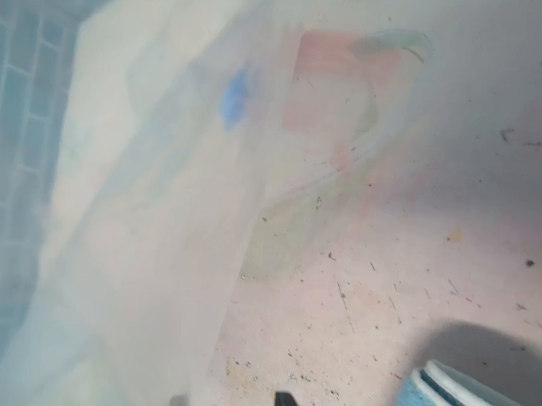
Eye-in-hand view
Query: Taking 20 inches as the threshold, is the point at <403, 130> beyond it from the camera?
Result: No.
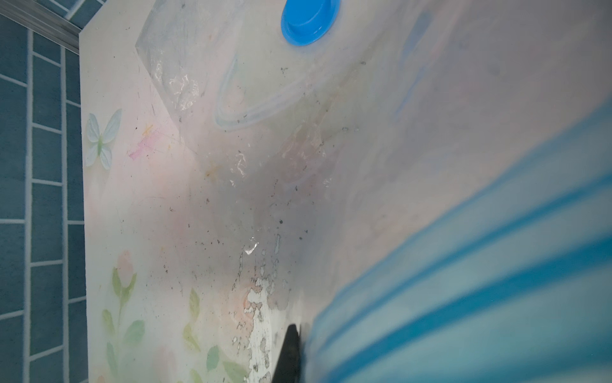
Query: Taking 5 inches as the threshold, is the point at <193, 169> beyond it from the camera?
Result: Yes.
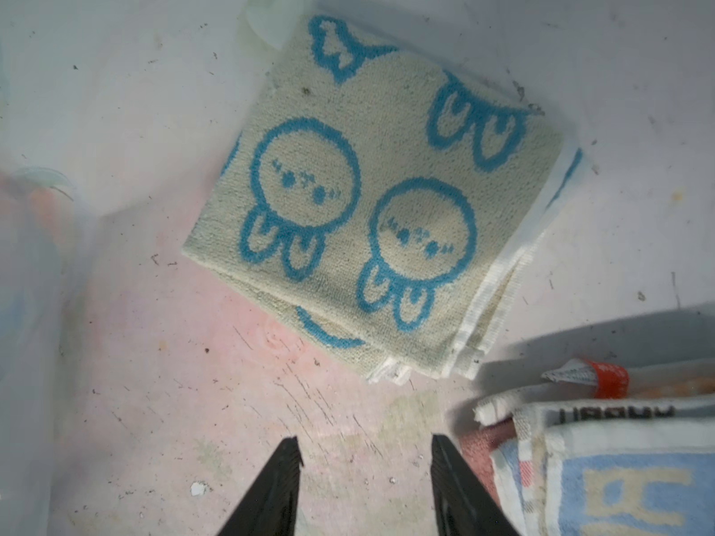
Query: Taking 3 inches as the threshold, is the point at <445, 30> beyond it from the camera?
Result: Yes.
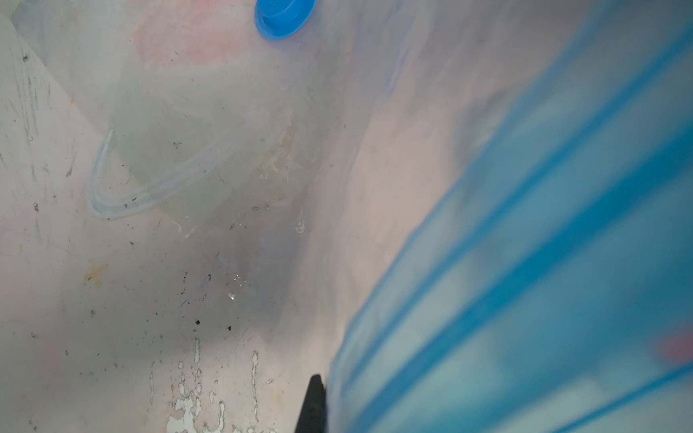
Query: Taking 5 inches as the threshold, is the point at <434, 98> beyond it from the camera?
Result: Yes.
